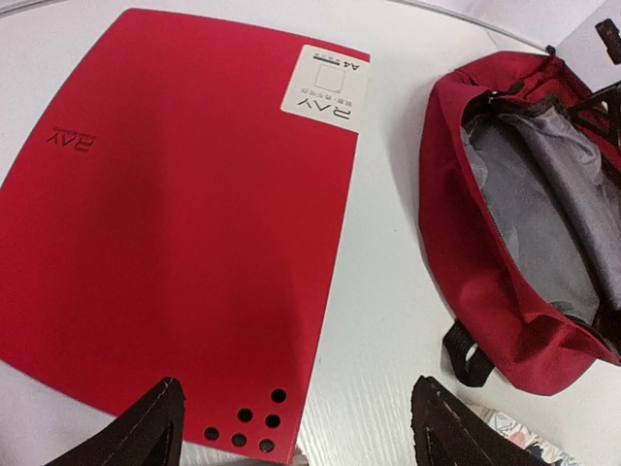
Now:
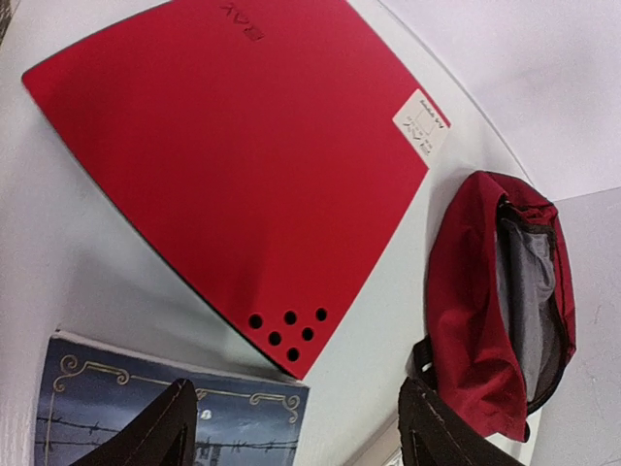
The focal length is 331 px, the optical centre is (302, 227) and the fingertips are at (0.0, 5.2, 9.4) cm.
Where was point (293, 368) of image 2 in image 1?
[273, 457]
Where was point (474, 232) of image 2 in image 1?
[457, 168]
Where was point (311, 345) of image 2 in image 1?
[283, 427]
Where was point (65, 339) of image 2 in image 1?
out of view
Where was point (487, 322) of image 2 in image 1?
[513, 277]
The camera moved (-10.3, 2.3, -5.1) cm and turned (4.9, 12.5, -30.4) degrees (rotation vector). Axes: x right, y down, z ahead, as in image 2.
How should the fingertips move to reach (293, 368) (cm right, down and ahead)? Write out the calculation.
Match in image 1: (273, 457)
Lens distortion: too large to triangulate
Depth ≈ 17.6 cm
Right of the camera ≈ -0.5 cm
Down from the camera ≈ 8.0 cm
From the fingertips = (right, down, depth) − fingertips = (-0.5, 8.0, 17.6) − (0.0, 5.2, 9.4) = (-0.5, 2.8, 8.2) cm
Is that point where the fingertips would close? no
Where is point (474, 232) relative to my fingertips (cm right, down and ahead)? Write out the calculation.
Match in image 1: (457, 168)
Lens distortion: too large to triangulate
Depth ≈ 29.6 cm
Right of the camera ≈ 17.0 cm
Down from the camera ≈ 0.5 cm
From the fingertips = (right, down, depth) − fingertips = (17.0, 0.5, 29.6) − (0.0, 5.2, 9.4) = (17.0, -4.7, 20.2) cm
Is that point where the fingertips would close? no
